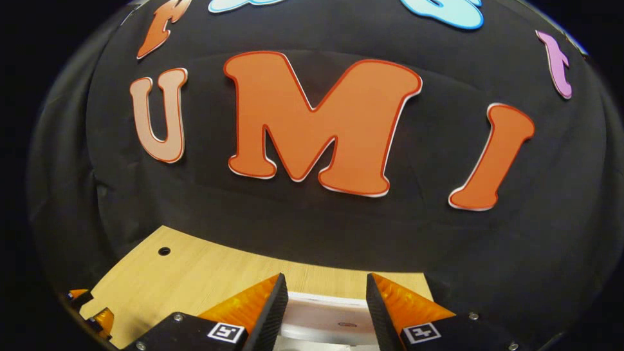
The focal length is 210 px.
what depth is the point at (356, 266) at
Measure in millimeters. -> Roughly 575 mm
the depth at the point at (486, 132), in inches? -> Roughly 11.5 in
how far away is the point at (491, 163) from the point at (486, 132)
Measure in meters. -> Roughly 0.084 m
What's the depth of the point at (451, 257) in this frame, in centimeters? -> Roughly 48.9 cm
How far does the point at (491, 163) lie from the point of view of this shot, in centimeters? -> Roughly 31.9 cm
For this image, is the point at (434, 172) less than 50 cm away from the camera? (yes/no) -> Yes
